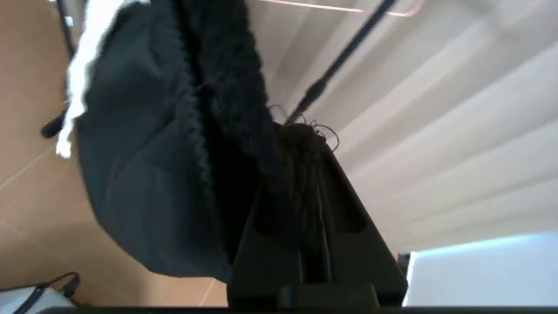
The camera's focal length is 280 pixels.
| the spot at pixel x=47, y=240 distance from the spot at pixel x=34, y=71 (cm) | 74.5 |
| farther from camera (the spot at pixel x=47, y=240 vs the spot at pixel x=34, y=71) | spot at pixel x=34, y=71 |
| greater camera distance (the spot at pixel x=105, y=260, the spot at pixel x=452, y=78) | spot at pixel x=105, y=260 |
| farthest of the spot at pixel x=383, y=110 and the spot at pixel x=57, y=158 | spot at pixel x=57, y=158 |
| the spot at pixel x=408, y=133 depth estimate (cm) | 96.4 |
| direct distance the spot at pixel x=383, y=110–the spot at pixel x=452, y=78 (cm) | 22.5 |
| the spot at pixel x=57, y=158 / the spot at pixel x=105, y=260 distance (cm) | 45.1 |
